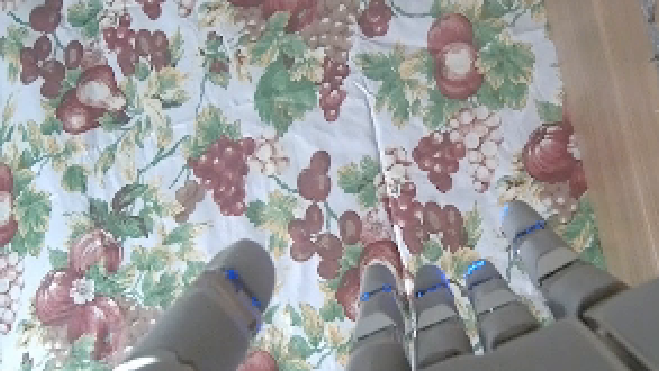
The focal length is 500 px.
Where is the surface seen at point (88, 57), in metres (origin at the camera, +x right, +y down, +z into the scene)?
(-0.292, -0.144, 0.724)

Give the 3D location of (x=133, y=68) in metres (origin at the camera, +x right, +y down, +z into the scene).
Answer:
(-0.233, -0.130, 0.702)

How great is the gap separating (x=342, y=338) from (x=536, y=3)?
41.3 centimetres

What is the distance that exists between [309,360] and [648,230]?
37.0cm

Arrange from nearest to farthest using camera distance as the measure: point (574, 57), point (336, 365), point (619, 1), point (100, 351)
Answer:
point (619, 1)
point (574, 57)
point (336, 365)
point (100, 351)

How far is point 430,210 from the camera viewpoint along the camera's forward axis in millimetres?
555

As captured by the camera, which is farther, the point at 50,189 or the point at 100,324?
the point at 50,189

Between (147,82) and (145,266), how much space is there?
0.693 feet

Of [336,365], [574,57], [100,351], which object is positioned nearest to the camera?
[574,57]

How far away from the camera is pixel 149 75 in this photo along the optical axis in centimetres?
69.3

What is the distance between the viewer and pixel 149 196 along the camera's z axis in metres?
0.656

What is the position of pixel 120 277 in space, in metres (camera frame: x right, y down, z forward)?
(-0.237, 0.104, 0.646)

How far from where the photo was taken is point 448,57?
584 millimetres

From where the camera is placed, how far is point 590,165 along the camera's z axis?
482mm

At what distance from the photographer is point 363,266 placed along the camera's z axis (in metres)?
0.561

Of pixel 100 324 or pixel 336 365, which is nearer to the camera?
pixel 336 365

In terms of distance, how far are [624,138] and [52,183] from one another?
0.656 meters

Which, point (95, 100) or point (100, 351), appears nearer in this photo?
point (100, 351)

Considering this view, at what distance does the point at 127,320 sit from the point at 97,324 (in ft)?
0.121

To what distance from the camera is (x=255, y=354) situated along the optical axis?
0.577 meters

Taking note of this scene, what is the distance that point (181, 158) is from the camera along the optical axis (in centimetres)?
65.5

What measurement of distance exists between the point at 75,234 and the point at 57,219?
3.2 centimetres

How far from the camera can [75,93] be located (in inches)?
28.32
